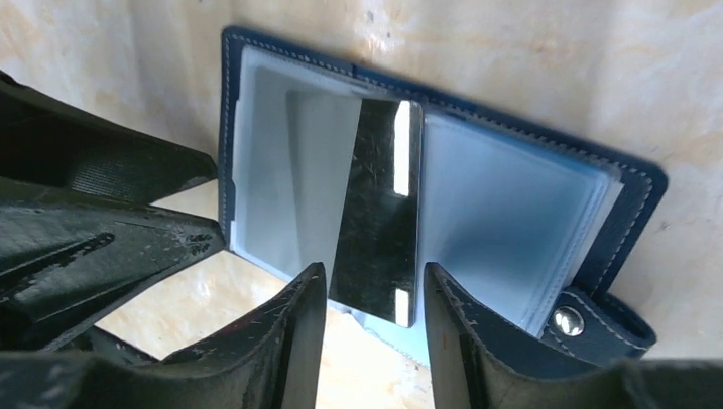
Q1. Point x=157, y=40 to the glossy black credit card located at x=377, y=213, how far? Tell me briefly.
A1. Just about 0.130 metres.

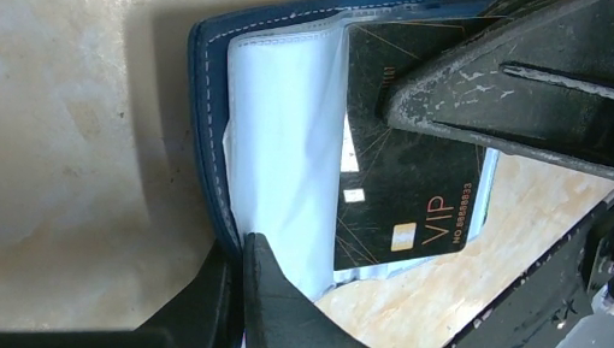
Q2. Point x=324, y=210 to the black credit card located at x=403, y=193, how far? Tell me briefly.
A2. Just about 0.032 metres.

